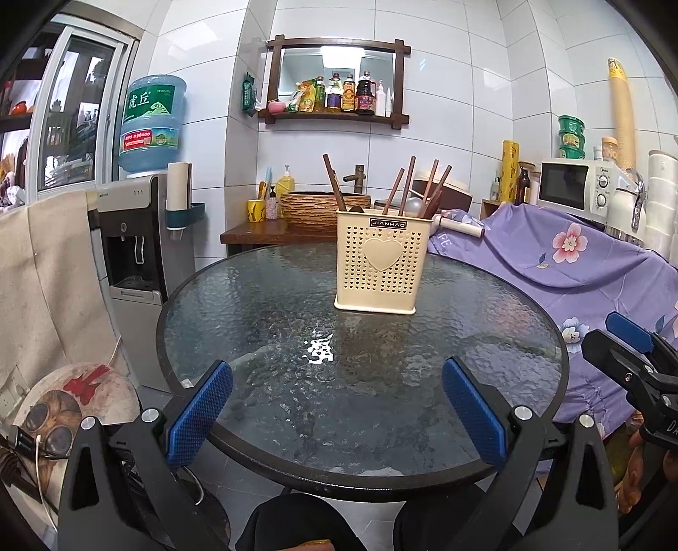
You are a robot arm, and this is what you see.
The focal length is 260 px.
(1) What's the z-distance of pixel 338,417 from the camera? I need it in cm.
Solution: 21.9cm
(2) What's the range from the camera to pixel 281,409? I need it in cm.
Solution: 22.4cm
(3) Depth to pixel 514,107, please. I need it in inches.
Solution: 40.6in
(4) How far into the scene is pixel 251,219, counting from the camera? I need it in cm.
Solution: 118.2cm
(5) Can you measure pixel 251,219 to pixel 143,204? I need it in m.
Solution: 0.579m
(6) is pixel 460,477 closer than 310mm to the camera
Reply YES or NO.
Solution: YES
